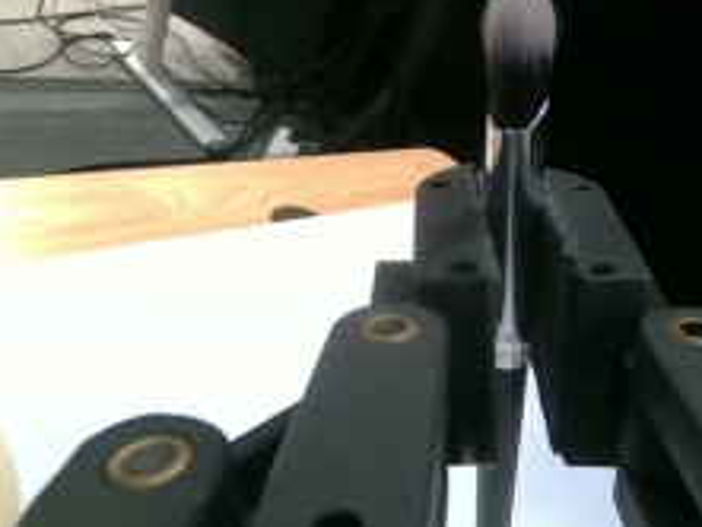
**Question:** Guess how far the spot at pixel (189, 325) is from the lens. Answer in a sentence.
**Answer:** Relative to the camera, the spot at pixel (189, 325) sits at a depth of 38.7cm.

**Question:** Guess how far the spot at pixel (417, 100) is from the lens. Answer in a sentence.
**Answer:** Relative to the camera, the spot at pixel (417, 100) sits at a depth of 165.2cm.

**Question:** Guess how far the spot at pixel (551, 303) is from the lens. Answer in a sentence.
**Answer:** Relative to the camera, the spot at pixel (551, 303) sits at a depth of 9.0cm.

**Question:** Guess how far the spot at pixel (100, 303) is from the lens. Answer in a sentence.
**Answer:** Relative to the camera, the spot at pixel (100, 303) sits at a depth of 37.8cm.

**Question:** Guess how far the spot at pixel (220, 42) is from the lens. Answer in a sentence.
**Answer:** Relative to the camera, the spot at pixel (220, 42) sits at a depth of 238.6cm.

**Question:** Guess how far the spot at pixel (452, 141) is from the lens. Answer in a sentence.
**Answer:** Relative to the camera, the spot at pixel (452, 141) sits at a depth of 167.6cm.

